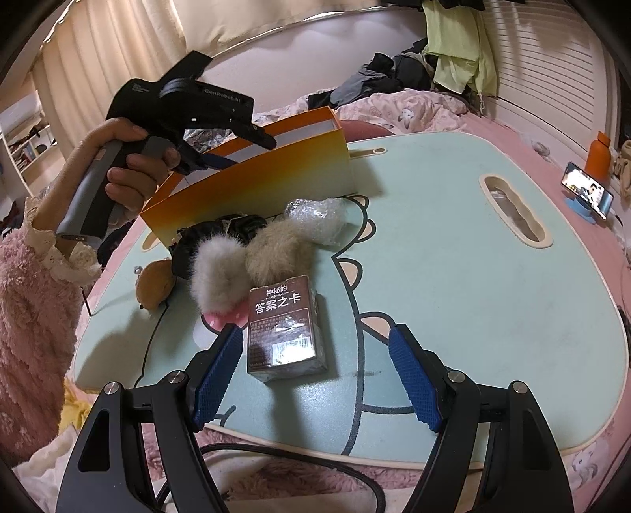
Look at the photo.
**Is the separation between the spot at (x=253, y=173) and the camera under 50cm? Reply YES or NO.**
YES

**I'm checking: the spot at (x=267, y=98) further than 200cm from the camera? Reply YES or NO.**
NO

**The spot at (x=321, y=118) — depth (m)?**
0.28m

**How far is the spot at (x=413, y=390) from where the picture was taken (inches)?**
3in

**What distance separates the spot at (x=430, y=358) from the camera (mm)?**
82mm

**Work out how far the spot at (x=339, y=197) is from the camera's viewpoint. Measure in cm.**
24cm

